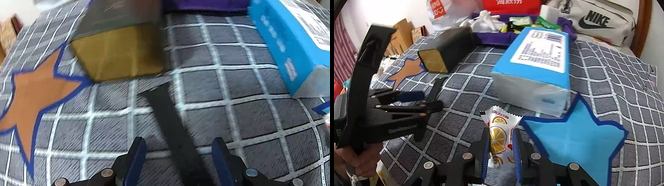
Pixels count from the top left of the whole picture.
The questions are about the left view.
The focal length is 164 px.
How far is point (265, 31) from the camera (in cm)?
17.5
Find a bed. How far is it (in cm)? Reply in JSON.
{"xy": [234, 80], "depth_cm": 15.3}
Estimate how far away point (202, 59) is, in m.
0.167
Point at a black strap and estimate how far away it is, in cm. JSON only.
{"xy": [180, 154], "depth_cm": 11.7}
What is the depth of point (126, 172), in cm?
7.6
